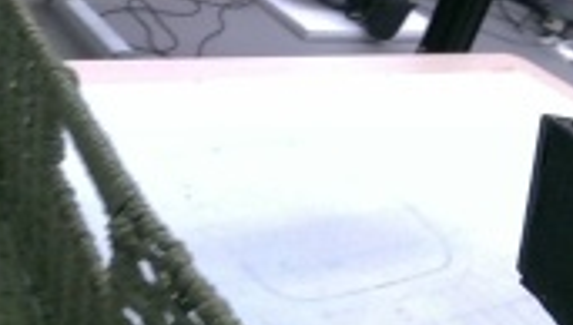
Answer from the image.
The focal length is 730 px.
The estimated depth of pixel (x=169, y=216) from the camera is 414 millimeters.
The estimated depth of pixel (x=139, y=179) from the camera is 437 millimeters.
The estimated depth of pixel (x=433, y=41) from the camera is 1708 millimeters.
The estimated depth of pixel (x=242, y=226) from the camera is 428 millimeters.
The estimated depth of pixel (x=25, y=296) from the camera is 324 millimeters.
